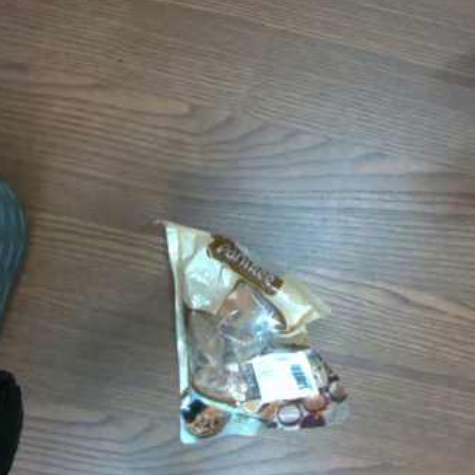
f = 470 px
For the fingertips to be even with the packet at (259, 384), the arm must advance 248 mm.
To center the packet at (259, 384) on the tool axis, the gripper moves 4 mm left and 235 mm down.
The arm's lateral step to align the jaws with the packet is 4 mm left.
